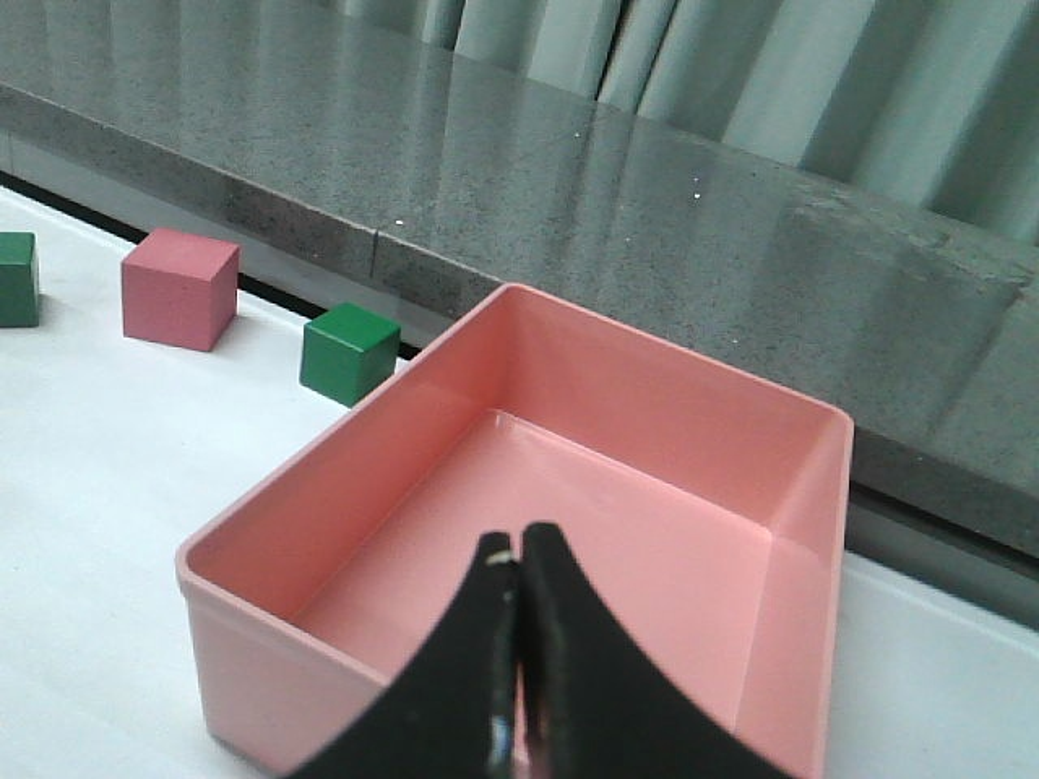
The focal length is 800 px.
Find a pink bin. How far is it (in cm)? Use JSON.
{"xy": [690, 477], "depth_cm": 54.7}
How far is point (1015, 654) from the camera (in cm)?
50.0
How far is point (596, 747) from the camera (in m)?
0.06
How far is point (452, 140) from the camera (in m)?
0.81
